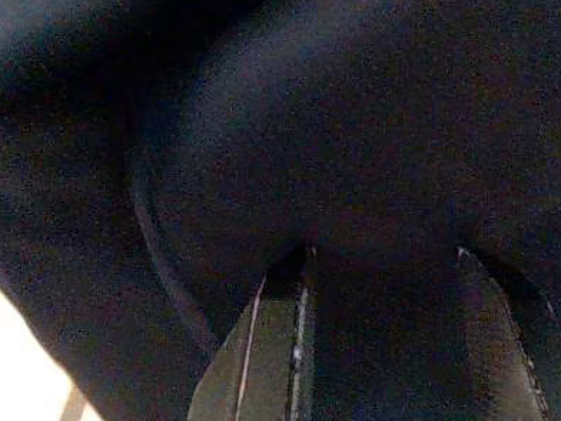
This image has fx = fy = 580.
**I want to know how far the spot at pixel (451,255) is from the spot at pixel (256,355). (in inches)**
approximately 1.4 inches

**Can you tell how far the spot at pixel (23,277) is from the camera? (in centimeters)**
approximately 10.9 centimeters

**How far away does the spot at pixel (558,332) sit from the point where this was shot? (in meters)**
approximately 0.075 meters

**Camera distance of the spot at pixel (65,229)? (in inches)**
approximately 4.1 inches

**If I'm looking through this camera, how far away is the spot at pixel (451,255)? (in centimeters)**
approximately 9.0 centimeters

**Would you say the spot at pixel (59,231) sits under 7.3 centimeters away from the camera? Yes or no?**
no

